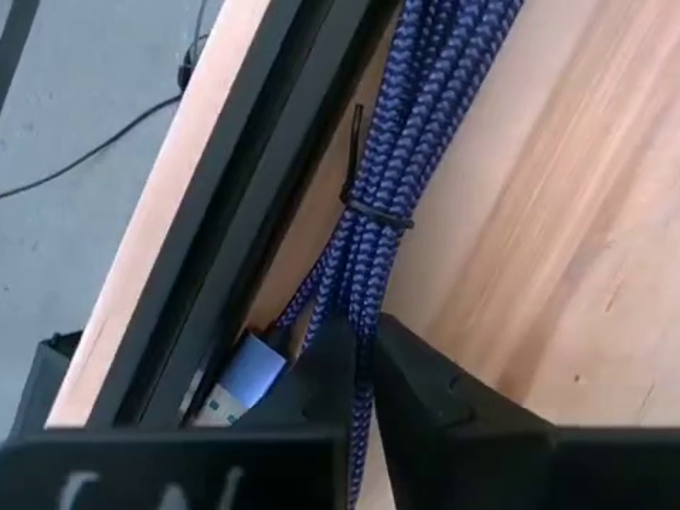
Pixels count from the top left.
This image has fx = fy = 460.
Which of the two, pixel 649,391 or pixel 145,26, is further from the camera? Use a full sentence.
Between pixel 145,26 and pixel 649,391, the one that lies farther from the camera is pixel 145,26.
distance camera pixel 482,255
Use cm. Use a full sentence.
In this image, the depth of pixel 482,255 is roughly 9.7cm.
what's the gap in depth from pixel 624,420 to pixel 71,119
Use cm. Use a full sentence.
The depth of pixel 71,119 exceeds that of pixel 624,420 by 83.3cm.
Tell me the distance from the viewpoint to pixel 327,104. Use cm. Use a full sentence.
From the lens, pixel 327,104 is about 8.9cm away.
